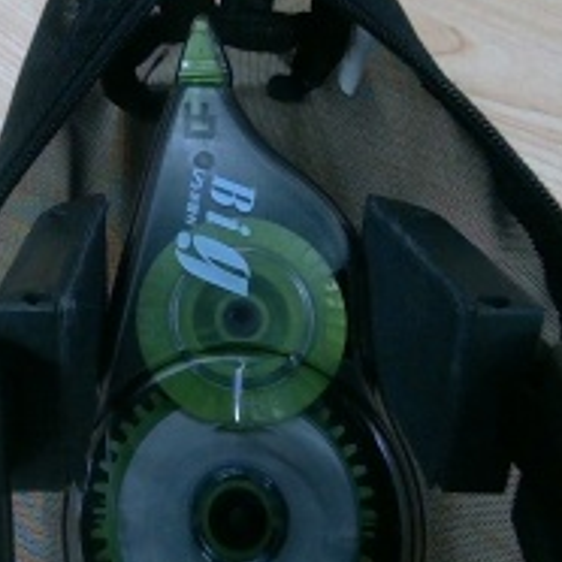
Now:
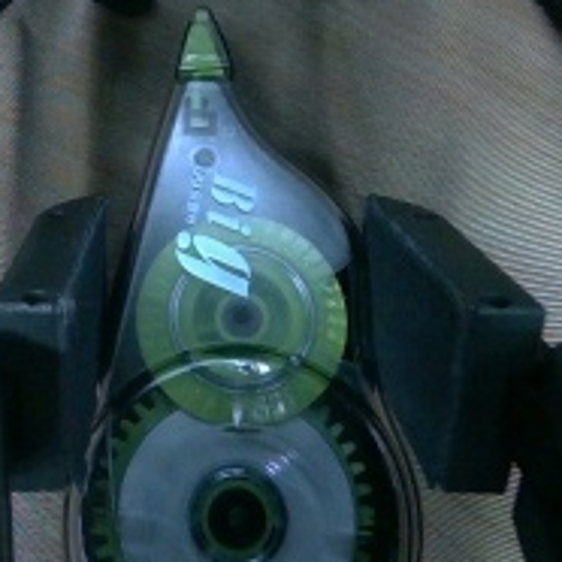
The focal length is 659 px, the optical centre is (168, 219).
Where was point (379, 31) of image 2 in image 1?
[346, 123]
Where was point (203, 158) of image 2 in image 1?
moved
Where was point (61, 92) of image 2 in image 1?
[104, 179]
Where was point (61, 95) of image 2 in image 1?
[104, 182]
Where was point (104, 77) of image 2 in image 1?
[136, 167]
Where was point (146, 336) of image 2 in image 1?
moved
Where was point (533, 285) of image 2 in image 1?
hidden
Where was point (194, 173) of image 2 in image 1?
moved
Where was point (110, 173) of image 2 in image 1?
hidden
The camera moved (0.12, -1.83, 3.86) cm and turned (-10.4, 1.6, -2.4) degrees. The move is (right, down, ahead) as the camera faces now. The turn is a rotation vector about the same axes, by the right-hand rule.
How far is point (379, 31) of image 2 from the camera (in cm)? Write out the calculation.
In image 1: (346, 123)
Lens distortion: small
With the camera's turn undone = (346, 123) rotated by (10.4, -1.6, 2.4) degrees = (340, 5)
Shift in x = 340 - 379 = -39 px
Pixels from centre = 340 - 168 = 172 px
Depth = (focal length * move right - pixels from centre * move ahead) / shift = (659 * 0.12 - 172 * 3.86) / (-39) = (79.08 - 663.92) / (-39) = -584.84 / (-39) = 15.0 cm
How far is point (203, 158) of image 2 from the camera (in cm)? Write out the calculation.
In image 1: it moved, so can't triangulate
Depth by eye ≈ 9.2 cm
